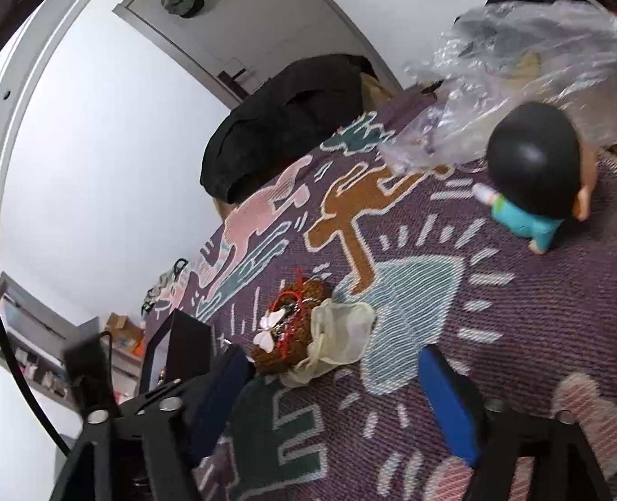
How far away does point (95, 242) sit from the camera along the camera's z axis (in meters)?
1.703

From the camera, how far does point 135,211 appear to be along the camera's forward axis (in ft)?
5.456

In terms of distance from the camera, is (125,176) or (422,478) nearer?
(422,478)

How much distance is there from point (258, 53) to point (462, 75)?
1492mm

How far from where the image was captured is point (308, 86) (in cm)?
53.6

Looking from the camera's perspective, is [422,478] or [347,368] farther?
[347,368]

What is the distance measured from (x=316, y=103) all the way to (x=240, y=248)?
0.350m

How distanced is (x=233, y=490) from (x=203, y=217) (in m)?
1.816

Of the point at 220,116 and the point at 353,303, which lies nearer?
the point at 353,303

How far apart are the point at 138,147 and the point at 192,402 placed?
185.4 centimetres

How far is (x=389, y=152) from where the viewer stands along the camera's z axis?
0.250m

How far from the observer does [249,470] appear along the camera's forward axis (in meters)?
0.176

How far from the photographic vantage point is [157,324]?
0.562 metres

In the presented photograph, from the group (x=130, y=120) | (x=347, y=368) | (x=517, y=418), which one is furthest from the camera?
(x=130, y=120)

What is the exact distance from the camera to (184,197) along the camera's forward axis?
169.5cm

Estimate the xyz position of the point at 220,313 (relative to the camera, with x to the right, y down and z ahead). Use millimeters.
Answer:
(-123, 85, 367)

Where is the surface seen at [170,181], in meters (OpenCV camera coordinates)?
(-0.904, -0.463, 1.613)

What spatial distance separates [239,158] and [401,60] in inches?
45.71

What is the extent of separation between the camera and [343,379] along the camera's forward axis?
0.588ft

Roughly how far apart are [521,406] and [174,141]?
1835 mm

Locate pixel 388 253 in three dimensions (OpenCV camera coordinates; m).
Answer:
(0.065, 0.002, 0.222)

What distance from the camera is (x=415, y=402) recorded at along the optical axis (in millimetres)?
134

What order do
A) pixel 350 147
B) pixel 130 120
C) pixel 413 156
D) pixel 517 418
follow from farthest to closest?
pixel 130 120
pixel 350 147
pixel 413 156
pixel 517 418
